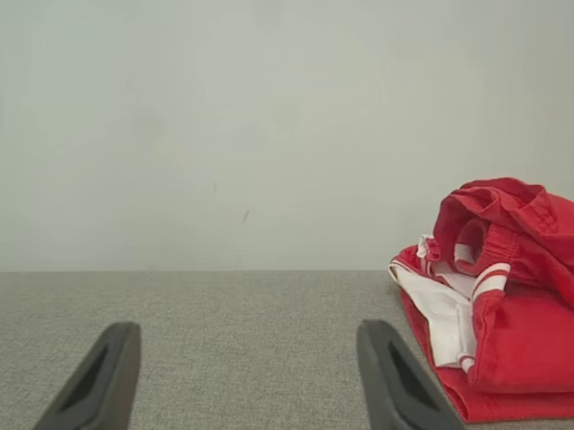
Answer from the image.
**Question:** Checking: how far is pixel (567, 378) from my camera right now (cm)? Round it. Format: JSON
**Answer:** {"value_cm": 24}

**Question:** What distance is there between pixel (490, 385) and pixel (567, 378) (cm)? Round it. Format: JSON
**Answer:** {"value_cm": 4}

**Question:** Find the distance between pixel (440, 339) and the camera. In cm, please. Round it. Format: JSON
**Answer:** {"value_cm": 26}

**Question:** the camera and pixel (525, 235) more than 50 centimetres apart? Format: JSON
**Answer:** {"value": false}

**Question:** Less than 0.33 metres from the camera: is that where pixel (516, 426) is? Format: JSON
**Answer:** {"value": true}

